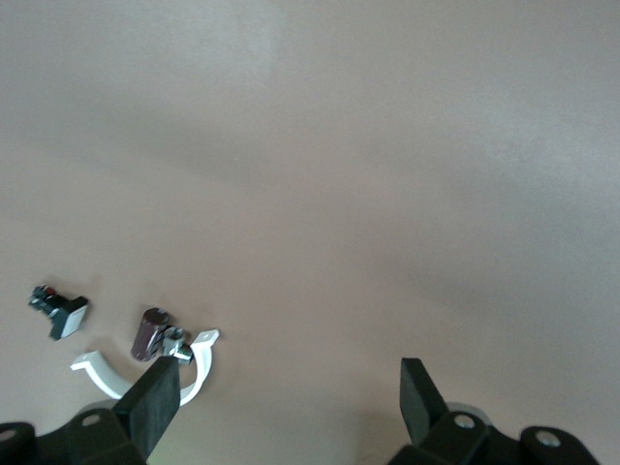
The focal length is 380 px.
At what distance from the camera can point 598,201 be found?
13.96 inches

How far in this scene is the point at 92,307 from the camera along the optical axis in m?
0.459

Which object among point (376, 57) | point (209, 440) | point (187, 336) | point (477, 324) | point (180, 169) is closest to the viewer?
point (376, 57)

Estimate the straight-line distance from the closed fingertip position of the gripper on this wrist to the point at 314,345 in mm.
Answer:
290

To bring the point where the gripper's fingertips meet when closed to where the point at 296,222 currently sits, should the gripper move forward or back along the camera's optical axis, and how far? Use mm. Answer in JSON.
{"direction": "forward", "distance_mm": 229}

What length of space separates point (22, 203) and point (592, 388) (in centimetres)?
68.2

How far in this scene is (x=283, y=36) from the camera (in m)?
0.330

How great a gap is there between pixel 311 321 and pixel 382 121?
0.759 feet

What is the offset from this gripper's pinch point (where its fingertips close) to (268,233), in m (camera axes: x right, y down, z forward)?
(-0.037, -0.065, 0.236)

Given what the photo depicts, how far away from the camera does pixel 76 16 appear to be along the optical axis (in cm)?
34.2

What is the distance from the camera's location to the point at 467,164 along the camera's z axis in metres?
0.354

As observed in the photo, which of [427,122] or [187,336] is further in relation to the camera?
[187,336]

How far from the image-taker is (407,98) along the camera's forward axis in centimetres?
33.9

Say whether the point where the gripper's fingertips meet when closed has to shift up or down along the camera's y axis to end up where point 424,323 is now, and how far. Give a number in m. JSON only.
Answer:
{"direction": "down", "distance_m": 0.035}

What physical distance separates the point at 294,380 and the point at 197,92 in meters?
0.347

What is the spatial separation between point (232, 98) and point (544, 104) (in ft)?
0.929

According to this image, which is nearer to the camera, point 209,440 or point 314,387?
point 314,387

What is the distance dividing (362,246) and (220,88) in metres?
0.209

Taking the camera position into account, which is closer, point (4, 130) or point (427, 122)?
point (427, 122)

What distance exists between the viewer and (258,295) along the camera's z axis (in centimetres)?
42.9

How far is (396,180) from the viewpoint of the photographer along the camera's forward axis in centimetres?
36.7

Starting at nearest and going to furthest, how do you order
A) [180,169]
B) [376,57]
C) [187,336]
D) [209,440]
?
[376,57], [180,169], [187,336], [209,440]

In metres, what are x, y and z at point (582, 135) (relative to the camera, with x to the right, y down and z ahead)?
(0.243, -0.091, 0.335)

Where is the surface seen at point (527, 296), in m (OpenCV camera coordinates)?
(0.228, 0.064, 0.397)

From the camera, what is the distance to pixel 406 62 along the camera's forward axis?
0.328 m

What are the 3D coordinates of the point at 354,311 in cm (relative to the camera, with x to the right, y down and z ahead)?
(4.6, 8.4, 42.4)

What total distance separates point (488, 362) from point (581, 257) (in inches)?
6.01
